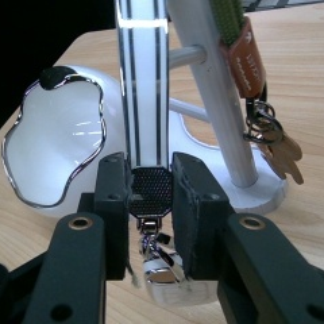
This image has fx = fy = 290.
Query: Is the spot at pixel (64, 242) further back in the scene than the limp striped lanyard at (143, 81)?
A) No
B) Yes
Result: A
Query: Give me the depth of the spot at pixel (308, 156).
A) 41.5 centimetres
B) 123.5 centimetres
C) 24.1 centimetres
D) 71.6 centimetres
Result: C
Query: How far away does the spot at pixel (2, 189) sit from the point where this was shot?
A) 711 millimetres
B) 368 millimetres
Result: B
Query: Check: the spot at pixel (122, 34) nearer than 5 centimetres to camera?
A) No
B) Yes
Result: A
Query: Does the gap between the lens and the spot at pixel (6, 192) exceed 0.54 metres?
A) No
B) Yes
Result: A
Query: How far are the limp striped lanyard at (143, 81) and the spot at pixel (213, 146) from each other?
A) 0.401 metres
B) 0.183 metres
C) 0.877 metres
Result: B
